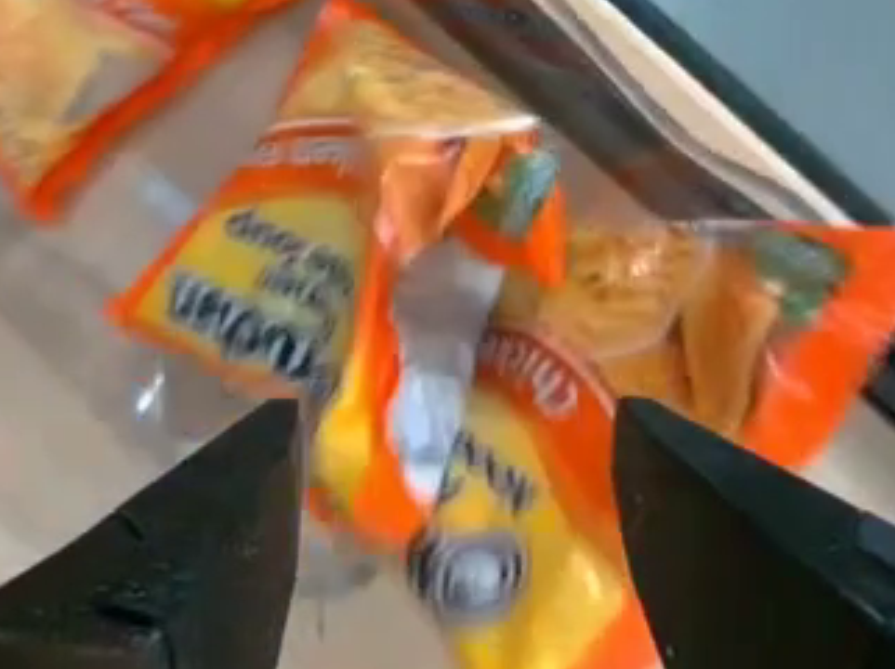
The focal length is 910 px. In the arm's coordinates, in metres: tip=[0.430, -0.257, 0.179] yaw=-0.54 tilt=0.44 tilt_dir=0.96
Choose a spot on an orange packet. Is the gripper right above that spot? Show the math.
Orange packet: pixel (400, 358)
Where the gripper would land: (434, 417)
Error right in the image ≈ -0.007 m
Error up in the image ≈ 0.012 m
Image right, in the arm's axes = (cos(yaw), sin(yaw)) = (cos(-0.54), sin(-0.54)) = (0.858, -0.514)
Image up, in the arm's axes = (-sin(yaw), cos(yaw)) = (0.514, 0.858)
Move = error right × image right + error up × image up = -0.007 × (0.858, -0.514) + 0.012 × (0.514, 0.858) = (0.000, 0.014) m
Goal = tip + move = (0.430, -0.257) + (0.000, 0.014) = (0.430, -0.243) m
Distance to move = √(0.000² + 0.014²) = 0.014 m
Lined up (within 0.02 m)? 0.014 < 0.02, so yes
